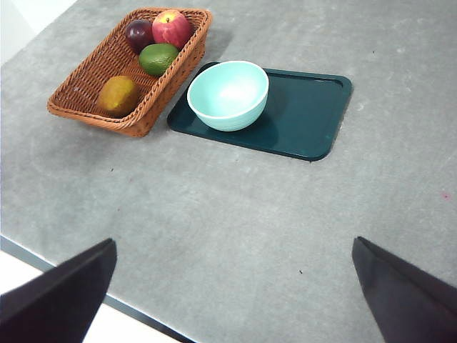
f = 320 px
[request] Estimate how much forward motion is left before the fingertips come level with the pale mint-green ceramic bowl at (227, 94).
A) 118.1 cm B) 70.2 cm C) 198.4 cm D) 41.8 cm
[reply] D)
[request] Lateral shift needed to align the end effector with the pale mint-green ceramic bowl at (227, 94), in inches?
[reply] left 0.4 in
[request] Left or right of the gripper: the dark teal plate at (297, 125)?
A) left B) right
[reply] B)
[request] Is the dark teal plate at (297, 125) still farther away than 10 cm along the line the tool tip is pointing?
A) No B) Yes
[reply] B)
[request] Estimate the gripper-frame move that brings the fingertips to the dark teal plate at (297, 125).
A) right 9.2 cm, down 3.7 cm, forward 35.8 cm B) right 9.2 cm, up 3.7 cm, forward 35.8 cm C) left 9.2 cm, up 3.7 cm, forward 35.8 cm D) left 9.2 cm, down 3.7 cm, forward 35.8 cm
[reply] A)
